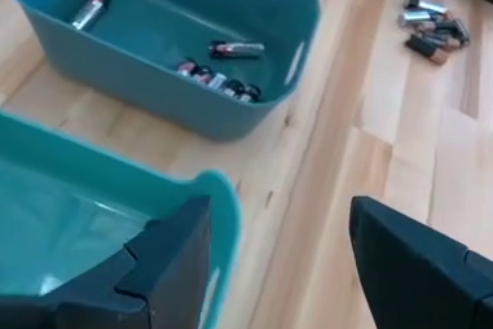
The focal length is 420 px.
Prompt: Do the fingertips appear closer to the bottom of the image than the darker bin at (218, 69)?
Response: Yes.

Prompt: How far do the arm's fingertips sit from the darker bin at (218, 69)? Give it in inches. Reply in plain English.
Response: The separation between the fingertips and the darker bin at (218, 69) measures 11.0 inches.

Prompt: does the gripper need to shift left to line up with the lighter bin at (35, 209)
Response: yes

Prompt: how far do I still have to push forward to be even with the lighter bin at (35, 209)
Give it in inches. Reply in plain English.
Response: Projected onto the approach axis, the distance from the fingertips to the lighter bin at (35, 209) comes to 5.9 inches.

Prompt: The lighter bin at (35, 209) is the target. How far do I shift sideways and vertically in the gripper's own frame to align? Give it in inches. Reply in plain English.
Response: The alignment correction needed for the lighter bin at (35, 209) in the gripper frame is 5.9 inches left and 3.1 inches down.

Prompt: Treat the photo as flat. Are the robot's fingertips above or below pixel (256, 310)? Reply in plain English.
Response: In the photo, the robot's fingertips are above pixel (256, 310).

